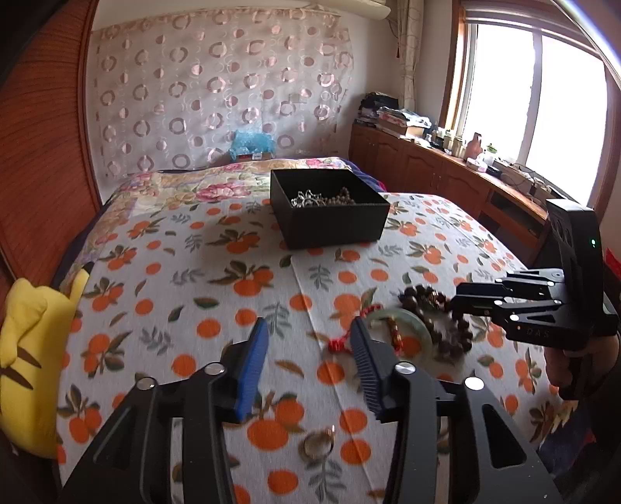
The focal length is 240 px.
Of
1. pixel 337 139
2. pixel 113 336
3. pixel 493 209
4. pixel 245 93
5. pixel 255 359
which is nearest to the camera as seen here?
pixel 255 359

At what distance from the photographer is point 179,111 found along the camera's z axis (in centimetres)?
141.5

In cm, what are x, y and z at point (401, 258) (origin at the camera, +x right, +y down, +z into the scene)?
(11.8, -0.7, 29.1)

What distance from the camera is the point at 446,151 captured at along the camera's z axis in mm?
1463

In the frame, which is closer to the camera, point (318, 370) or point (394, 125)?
point (318, 370)

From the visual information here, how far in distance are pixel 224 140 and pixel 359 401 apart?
6.954 feet

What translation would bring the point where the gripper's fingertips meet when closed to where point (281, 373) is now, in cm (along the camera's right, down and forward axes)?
(-2.2, 4.8, 3.5)

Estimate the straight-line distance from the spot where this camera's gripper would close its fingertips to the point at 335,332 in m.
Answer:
0.08

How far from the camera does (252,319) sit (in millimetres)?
200

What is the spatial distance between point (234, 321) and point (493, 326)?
28.3 centimetres

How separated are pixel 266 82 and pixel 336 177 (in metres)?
1.85

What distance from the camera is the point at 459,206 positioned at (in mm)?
1260

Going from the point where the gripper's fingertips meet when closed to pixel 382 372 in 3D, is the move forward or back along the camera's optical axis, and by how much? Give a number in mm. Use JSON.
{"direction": "back", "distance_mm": 56}

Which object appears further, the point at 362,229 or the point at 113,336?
the point at 362,229

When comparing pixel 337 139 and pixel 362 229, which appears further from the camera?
pixel 337 139

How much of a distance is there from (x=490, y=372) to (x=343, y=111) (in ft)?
7.69

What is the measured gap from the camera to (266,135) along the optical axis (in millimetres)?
1837

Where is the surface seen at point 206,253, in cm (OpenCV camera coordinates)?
(-12.1, -1.2, 26.0)

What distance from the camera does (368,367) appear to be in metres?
0.08

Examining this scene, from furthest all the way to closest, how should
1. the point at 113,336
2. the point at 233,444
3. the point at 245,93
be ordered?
the point at 245,93, the point at 113,336, the point at 233,444

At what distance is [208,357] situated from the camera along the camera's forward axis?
0.17 m

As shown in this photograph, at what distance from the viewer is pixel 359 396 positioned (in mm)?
156

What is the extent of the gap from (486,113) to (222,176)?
202.2cm

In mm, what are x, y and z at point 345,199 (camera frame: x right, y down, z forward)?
(54, -99, 352)

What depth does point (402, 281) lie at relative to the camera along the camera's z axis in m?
0.26

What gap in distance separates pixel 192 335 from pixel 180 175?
4.267 ft

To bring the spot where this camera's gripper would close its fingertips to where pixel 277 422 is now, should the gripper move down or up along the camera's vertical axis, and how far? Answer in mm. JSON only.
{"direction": "down", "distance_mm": 74}
